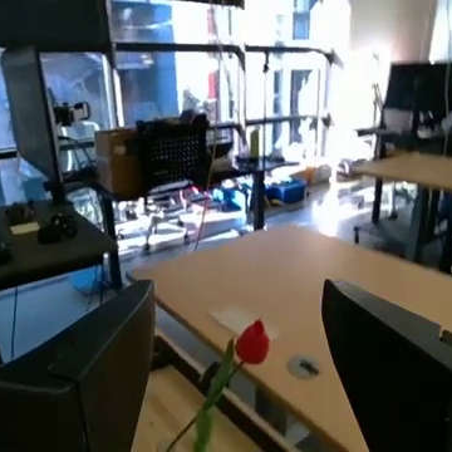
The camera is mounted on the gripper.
the red flower width, estimated - 3.6 cm
